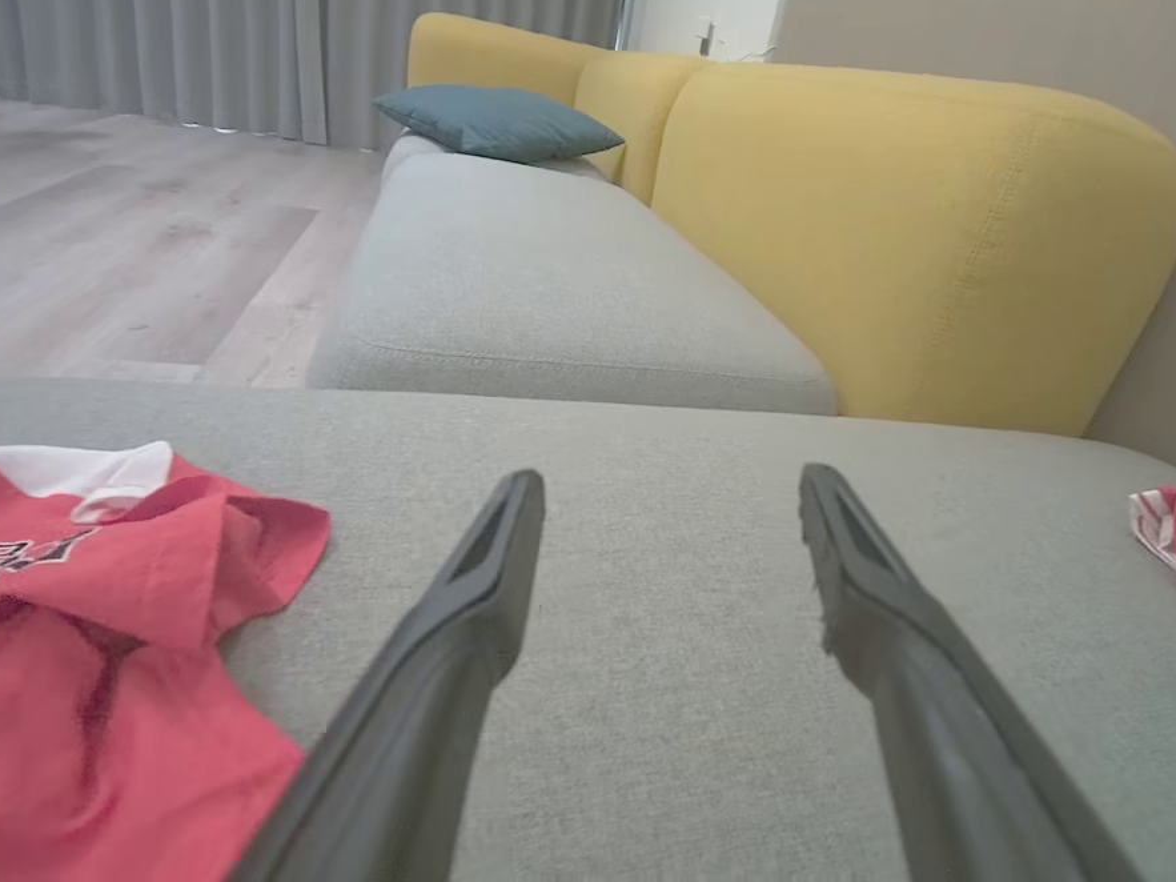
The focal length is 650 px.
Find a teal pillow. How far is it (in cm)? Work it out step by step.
Position in the image: (497, 120)
Endpoints: (376, 101), (623, 144)
Size in the image = √((623 - 376)² + (144 - 101)²) = 251 px
True size ≈ 64.6 cm
Depth = focal length × true size / size in the image = 650 × 64.6 / 251 = 167.3 cm
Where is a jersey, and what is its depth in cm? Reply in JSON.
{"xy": [15, 642], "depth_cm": 18.0}
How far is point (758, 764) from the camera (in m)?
0.23
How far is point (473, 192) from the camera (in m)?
1.06
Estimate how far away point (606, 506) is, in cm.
34.7
